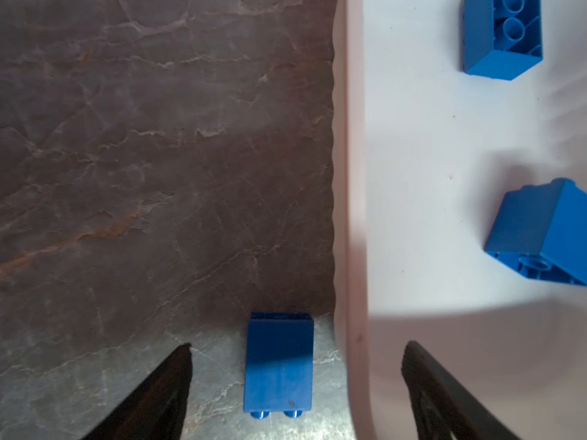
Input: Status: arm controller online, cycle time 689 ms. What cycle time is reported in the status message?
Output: 689 ms
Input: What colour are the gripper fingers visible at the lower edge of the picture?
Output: The gripper fingers are black.
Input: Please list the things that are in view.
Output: Toy bricks, a container, gripper fingers and a marbled surface.
Input: In tool terms, how much left/right and up/down until the tool tip points at the glossy white tub at (427, 145) in mm? Answer in a sentence.
Output: The gripper is lined up with the glossy white tub at (427, 145) once it moves 78 millimeters to the right and 54 millimeters up.
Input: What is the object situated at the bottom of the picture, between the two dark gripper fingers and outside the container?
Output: It is a plastic toy building brick.
Input: Robot, how far forward along the gripper's pointing direction is the glossy white tub at (427, 145) from your fingertips in mm? Answer in a sentence.
Output: The axial distance from the jaws to the glossy white tub at (427, 145) is 87 millimeters.
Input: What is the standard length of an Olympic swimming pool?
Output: An Olympic swimming pool is 50 metres long.
